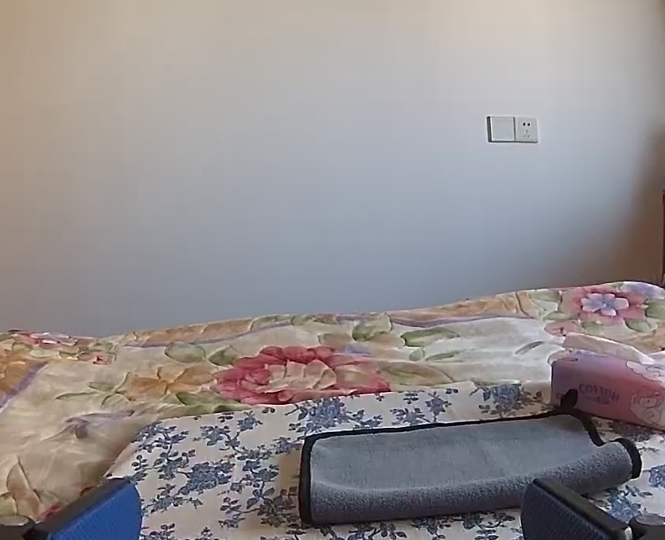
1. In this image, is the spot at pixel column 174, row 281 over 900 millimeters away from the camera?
Yes
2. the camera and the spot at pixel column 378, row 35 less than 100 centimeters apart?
No
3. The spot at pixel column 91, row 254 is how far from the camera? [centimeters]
187.5 centimeters from the camera.
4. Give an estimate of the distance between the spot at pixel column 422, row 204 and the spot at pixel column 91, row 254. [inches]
~43.4 inches
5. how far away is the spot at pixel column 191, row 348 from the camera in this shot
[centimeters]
105.1 centimeters.
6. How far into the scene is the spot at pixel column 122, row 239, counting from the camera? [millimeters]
Roughly 1872 millimeters from the viewpoint.
